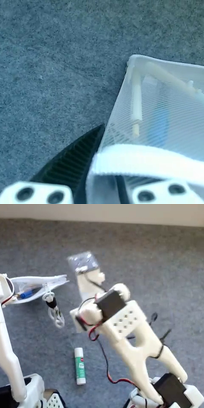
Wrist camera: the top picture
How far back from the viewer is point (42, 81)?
26.4cm

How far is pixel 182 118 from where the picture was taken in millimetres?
244

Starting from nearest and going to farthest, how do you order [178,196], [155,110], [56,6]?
[178,196]
[155,110]
[56,6]

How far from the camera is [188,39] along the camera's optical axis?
0.268 metres

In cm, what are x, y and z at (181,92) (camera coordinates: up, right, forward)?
(1.3, 10.5, 24.9)

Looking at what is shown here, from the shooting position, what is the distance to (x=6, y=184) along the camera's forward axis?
0.250m

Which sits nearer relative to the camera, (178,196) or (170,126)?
(178,196)

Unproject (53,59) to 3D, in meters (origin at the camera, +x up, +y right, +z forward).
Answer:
(0.058, -0.067, 0.267)

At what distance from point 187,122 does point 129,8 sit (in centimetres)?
17.8

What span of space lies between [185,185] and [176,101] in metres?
0.186

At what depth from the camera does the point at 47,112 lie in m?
0.260

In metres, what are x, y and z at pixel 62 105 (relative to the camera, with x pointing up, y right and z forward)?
(-0.005, -0.052, 0.261)

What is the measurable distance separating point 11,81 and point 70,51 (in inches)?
3.45

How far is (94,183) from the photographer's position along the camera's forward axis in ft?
0.323

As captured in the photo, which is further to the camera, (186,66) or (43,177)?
(186,66)

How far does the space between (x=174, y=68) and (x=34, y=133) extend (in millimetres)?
205

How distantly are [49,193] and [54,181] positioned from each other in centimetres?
1.0

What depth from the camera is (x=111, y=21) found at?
271 mm

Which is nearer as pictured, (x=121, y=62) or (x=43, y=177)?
(x=43, y=177)

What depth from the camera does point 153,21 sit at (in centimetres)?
27.0

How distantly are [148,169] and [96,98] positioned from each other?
0.580 feet

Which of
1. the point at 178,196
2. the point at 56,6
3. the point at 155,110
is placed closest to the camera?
the point at 178,196

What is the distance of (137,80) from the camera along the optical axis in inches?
9.69
